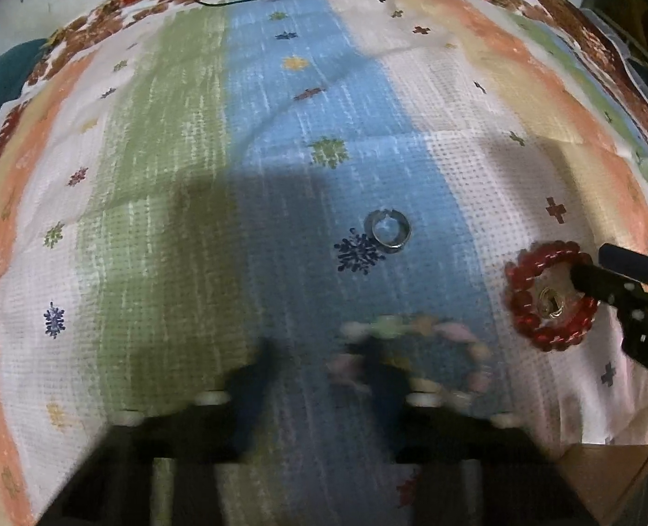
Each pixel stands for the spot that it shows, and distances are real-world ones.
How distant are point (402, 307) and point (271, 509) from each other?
10.9 cm

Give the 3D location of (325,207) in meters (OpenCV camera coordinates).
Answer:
(0.001, -0.027, 0.139)

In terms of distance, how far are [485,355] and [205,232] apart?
148mm

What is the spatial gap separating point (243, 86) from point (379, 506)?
266mm

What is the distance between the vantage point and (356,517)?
86 mm

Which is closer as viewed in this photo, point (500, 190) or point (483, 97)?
point (500, 190)

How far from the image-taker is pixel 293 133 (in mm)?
155

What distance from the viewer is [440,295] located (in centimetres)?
12.3

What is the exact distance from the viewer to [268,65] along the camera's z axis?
0.19m

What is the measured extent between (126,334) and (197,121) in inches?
5.57

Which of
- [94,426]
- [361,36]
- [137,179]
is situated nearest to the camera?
[94,426]

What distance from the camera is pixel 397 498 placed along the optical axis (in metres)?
0.09

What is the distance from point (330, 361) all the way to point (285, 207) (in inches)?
2.99

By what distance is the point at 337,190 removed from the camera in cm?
14.2

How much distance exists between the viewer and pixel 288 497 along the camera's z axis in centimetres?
8.9

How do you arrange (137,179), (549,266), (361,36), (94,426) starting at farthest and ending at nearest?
(361,36) → (137,179) → (549,266) → (94,426)

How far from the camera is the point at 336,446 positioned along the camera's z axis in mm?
100

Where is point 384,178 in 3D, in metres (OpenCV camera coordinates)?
(0.032, -0.045, 0.144)

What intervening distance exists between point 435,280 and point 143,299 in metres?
0.14

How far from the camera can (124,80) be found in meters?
0.19

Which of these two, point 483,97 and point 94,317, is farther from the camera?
point 483,97

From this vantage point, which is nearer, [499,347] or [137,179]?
[499,347]

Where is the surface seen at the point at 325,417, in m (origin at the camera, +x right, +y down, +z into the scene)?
(0.001, 0.063, 0.105)
